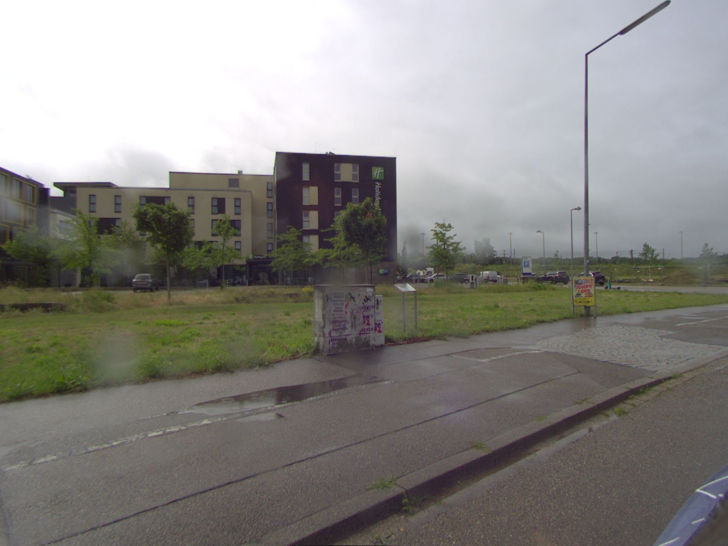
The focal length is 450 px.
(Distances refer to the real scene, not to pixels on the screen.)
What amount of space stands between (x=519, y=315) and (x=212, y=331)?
9.24 meters

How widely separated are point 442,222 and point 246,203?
35508 mm

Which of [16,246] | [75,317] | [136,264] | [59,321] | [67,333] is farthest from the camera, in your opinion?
[136,264]

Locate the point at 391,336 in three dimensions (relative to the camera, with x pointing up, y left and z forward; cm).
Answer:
(-118, -51, 872)

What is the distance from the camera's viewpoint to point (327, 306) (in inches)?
292

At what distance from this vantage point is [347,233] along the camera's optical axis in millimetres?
27465

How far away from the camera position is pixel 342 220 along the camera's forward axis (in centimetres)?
2698

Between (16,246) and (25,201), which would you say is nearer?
(16,246)

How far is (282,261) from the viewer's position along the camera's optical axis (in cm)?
4945

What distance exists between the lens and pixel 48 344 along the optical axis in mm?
8584

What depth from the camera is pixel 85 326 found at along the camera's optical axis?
1199cm

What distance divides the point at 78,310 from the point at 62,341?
31.3 feet

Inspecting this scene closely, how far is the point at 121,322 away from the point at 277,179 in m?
44.6

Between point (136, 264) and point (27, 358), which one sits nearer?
point (27, 358)

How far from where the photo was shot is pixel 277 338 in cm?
923

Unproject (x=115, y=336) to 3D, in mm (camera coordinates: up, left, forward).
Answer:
(-1406, 5759, 10279)

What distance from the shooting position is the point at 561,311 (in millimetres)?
14926

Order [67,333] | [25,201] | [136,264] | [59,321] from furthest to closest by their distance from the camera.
[25,201] → [136,264] → [59,321] → [67,333]

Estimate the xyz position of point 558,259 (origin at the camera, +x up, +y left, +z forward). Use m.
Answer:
(2.31, -33.83, 80.19)

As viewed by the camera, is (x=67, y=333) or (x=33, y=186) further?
(x=33, y=186)

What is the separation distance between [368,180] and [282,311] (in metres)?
45.0

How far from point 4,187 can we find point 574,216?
71.7 metres

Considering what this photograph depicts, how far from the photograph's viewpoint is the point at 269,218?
68023 mm
